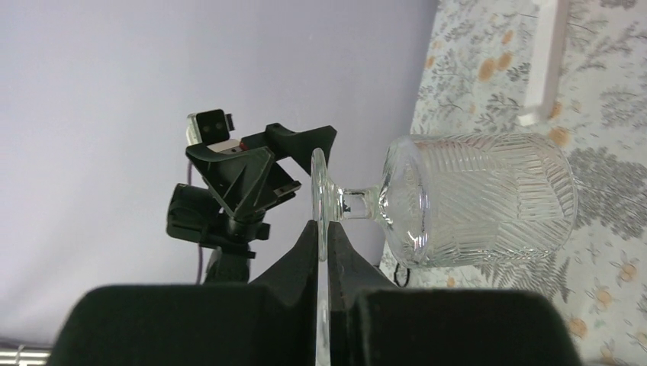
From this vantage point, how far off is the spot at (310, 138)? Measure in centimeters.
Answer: 38.6 cm
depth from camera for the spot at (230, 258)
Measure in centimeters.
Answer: 44.7 cm
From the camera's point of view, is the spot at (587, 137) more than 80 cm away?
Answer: No
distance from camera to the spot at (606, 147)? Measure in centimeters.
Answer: 34.0 cm
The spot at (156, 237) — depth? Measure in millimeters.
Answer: 785 mm
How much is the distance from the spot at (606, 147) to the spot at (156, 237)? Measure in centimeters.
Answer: 84.4 cm
